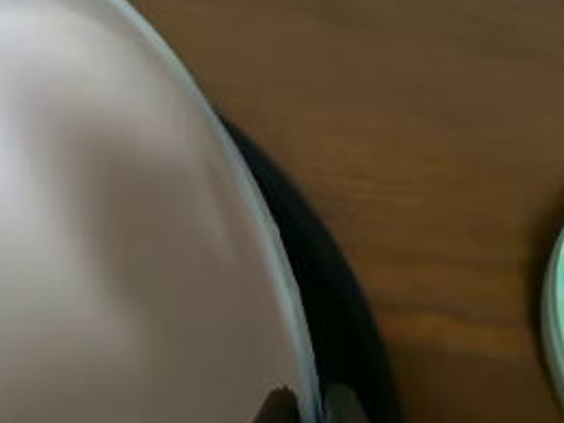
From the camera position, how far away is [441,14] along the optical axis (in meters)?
0.423

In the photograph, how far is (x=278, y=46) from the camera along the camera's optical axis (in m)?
0.369

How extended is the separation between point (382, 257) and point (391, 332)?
3.7cm

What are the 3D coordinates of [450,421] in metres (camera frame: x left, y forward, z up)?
(-0.071, 0.298, -0.089)

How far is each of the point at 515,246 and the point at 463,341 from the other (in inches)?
2.57

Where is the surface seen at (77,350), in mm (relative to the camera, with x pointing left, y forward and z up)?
(39, 138, -27)

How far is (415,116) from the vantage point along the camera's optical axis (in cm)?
37.7

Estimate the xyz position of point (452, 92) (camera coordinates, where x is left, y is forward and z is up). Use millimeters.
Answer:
(-96, 393, 67)

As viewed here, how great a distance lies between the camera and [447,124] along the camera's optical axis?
38.0 cm

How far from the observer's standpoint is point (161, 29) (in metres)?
0.351

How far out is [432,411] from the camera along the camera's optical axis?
0.979ft

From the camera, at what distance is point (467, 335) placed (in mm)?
321

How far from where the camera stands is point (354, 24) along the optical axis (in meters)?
0.395

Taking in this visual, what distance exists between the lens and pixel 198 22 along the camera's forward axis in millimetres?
360
